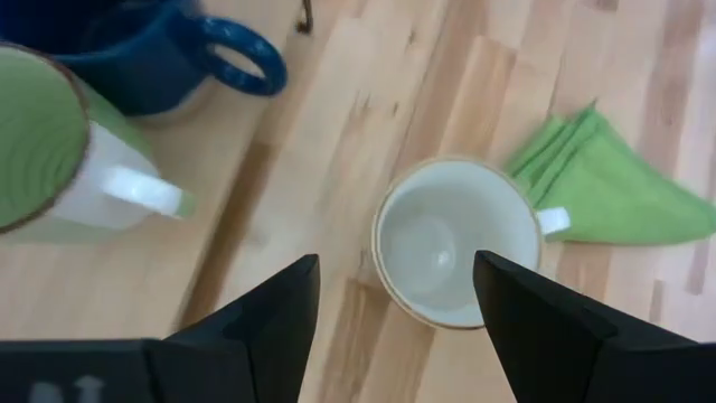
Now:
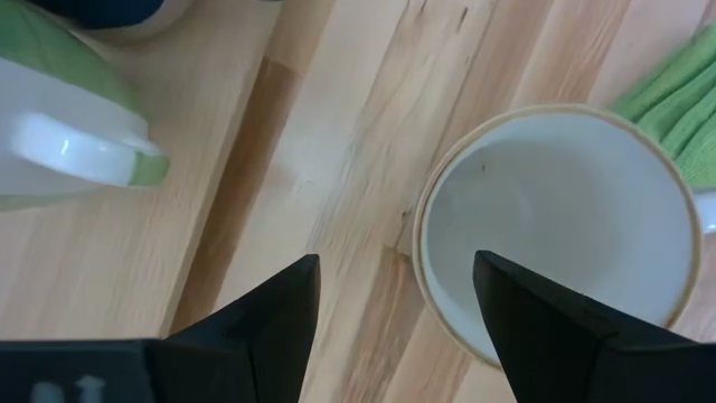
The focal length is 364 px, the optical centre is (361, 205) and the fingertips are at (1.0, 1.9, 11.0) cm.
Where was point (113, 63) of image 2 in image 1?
[146, 139]
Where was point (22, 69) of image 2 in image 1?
[110, 135]
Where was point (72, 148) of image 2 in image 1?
[143, 185]
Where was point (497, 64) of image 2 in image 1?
[422, 139]
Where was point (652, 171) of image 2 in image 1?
[515, 205]
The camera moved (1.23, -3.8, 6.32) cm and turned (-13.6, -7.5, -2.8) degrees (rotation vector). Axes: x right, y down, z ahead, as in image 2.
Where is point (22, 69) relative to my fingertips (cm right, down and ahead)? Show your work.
In image 1: (110, 135)
Lens distortion: small
Without the rotation = (110, 135) rotated by (13.6, 7.5, 2.8) degrees = (164, 37)
Parallax in x = 164 - 22 = 142 px
Pixels from centre = 164 - 361 = -197 px
Depth = (focal length × move right - pixels from centre × move ahead) / parallax = (364 × 1.23 - (-197) × 6.32) / 142 = (447.72 - (-1245.04)) / 142 = 1692.76 / 142 = 11.9 cm
Right of the camera = (x - centre x) × depth / focal length = (22 - 361) × 11.9 / 364 = -11.1 cm
Down from the camera = (y - centre y) × depth / focal length = (69 - 205) × 11.9 / 364 = -4.4 cm
From the fingertips = (right, down, depth) - fingertips = (-11.1, -4.4, 11.9) - (1.0, 1.9, 11.0) = (-12.1, -6.3, 0.9) cm
Between the fingers? no
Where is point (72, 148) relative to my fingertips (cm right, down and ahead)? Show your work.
In image 1: (143, 185)
Lens distortion: small
Without the rotation = (143, 185) rotated by (13.6, 7.5, 2.8) degrees = (199, 90)
Parallax in x = 199 - 72 = 127 px
Pixels from centre = 199 - 361 = -162 px
Depth = (focal length × move right - pixels from centre × move ahead) / parallax = (364 × 1.23 - (-162) × 6.32) / 127 = (447.72 - (-1023.84)) / 127 = 1471.56 / 127 = 11.6 cm
Right of the camera ≈ -9.4 cm
Down from the camera ≈ -1.9 cm
From the fingertips = (right, down, depth) - fingertips = (-9.4, -1.9, 11.6) - (1.0, 1.9, 11.0) = (-10.4, -3.8, 0.6) cm
Between the fingers? no
